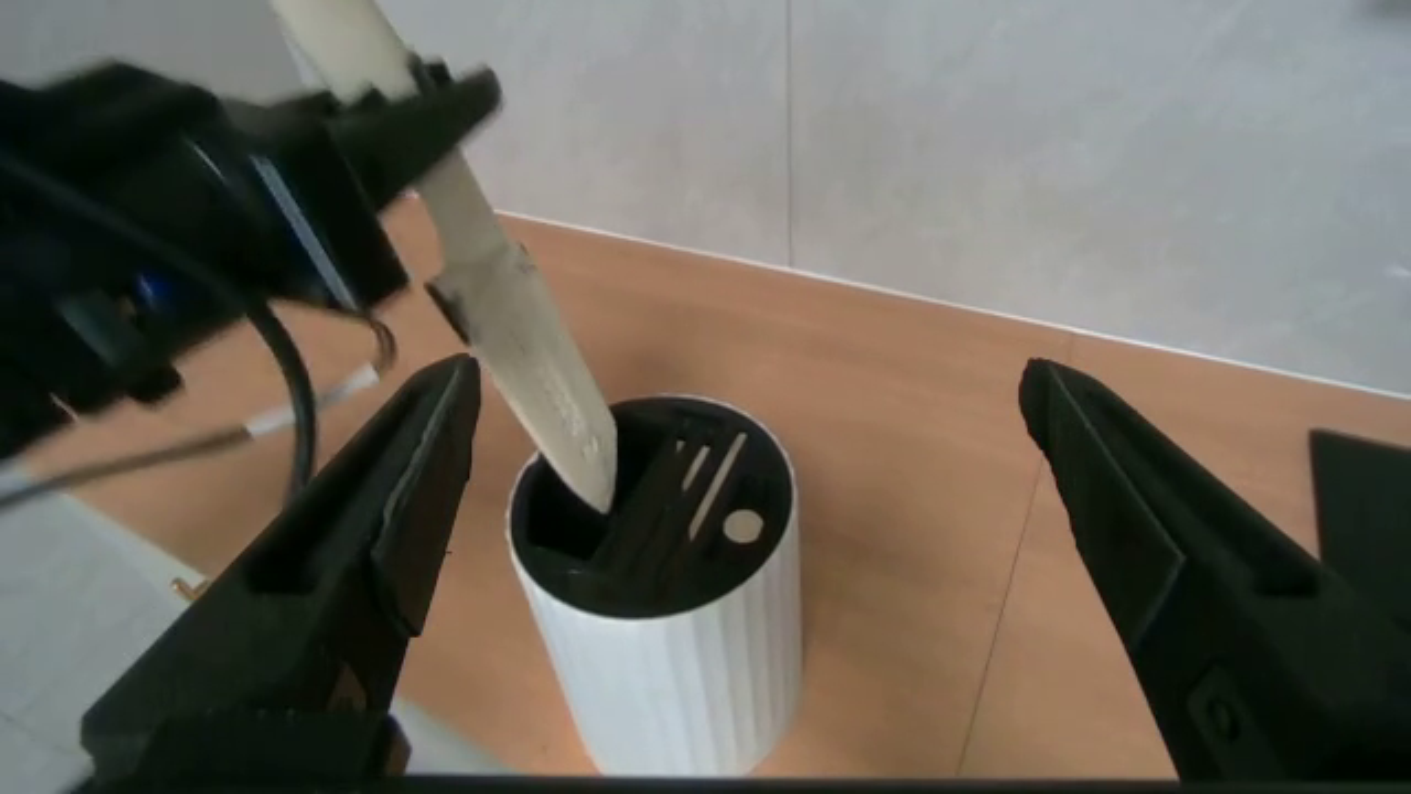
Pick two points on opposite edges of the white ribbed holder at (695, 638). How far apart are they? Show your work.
Physical size ≈ 13.4 cm
Endpoints: (559, 677), (799, 610)
Apparent size = sqrt((799 - 559)^2 + (677 - 610)^2) = 249 px
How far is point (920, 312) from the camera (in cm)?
75.7
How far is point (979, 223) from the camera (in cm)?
69.2
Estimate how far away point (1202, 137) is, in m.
0.57
